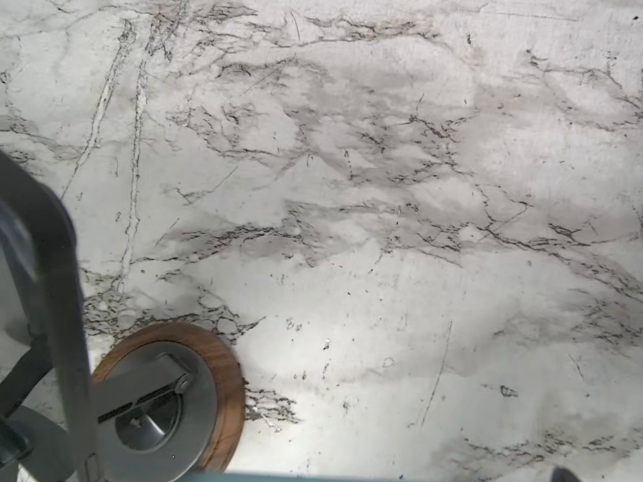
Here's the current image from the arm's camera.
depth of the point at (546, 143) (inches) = 10
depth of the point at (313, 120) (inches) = 12
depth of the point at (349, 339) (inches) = 10
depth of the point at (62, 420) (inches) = 5
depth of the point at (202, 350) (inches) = 10
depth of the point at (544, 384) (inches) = 8
